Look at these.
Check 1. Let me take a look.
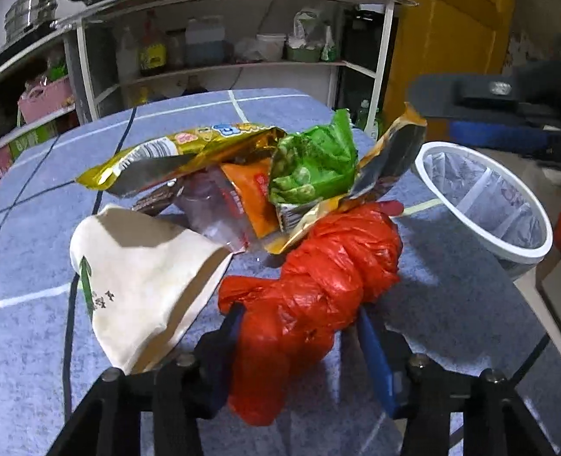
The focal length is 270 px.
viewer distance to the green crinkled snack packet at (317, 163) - 13 cm
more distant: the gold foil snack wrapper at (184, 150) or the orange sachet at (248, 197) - the orange sachet
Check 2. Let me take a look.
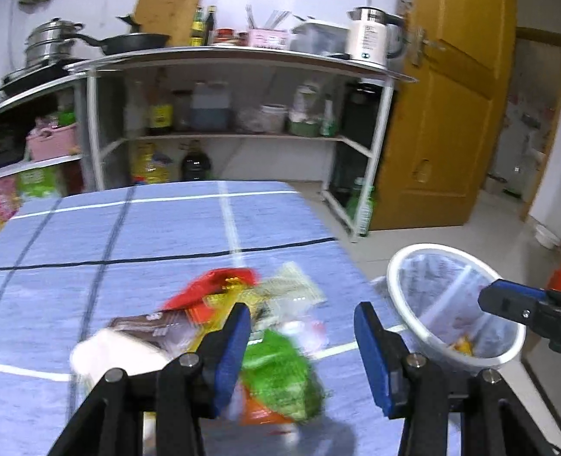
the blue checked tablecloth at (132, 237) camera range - 31 cm
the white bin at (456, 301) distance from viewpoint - 38 cm
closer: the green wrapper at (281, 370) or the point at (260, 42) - the green wrapper at (281, 370)
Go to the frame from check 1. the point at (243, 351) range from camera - 8 cm
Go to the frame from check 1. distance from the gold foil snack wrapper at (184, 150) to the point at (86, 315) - 12 cm
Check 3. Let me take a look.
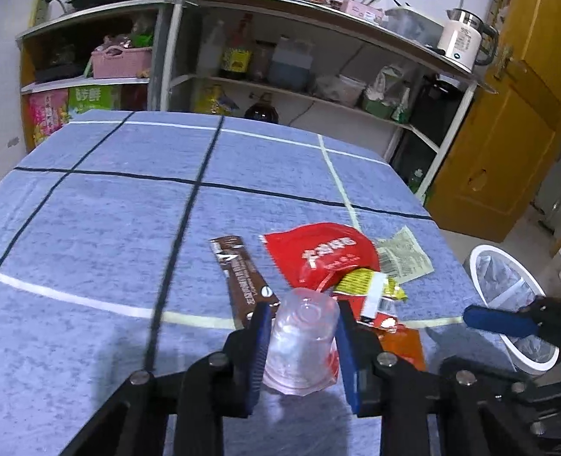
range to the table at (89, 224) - 18 cm
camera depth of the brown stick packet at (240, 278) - 18 cm
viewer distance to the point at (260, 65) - 94 cm
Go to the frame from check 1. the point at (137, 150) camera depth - 9 cm
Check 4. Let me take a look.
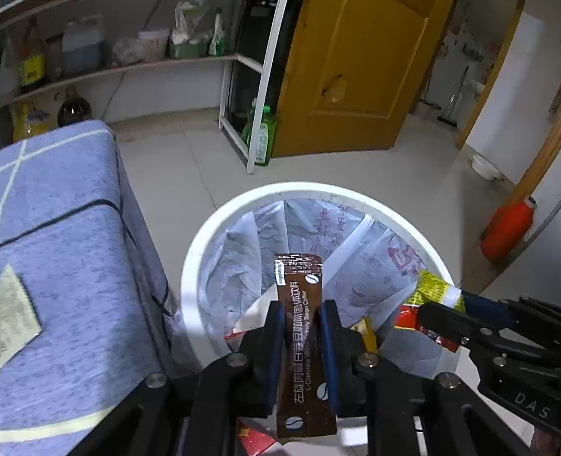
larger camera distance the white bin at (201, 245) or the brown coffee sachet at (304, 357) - the white bin
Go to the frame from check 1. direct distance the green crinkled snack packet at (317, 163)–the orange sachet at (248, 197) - 4 cm
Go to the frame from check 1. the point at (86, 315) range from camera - 13 cm
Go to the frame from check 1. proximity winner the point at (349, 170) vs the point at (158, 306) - the point at (158, 306)
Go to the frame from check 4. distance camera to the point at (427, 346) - 20 cm
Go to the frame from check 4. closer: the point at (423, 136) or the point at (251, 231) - the point at (251, 231)
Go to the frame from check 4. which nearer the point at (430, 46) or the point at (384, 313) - the point at (384, 313)
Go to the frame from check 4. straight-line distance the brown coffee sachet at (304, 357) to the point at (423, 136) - 226 cm
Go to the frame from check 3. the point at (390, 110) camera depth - 100 cm
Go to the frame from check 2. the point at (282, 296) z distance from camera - 25 cm
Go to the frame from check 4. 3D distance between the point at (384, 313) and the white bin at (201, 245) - 22 cm
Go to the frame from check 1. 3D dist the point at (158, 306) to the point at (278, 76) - 129 cm
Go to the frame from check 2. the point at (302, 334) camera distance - 22 cm
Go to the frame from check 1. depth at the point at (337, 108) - 123 cm
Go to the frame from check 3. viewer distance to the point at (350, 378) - 7 cm
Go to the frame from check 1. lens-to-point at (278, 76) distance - 114 cm
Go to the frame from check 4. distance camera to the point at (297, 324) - 12 cm
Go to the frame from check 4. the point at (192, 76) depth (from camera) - 99 cm
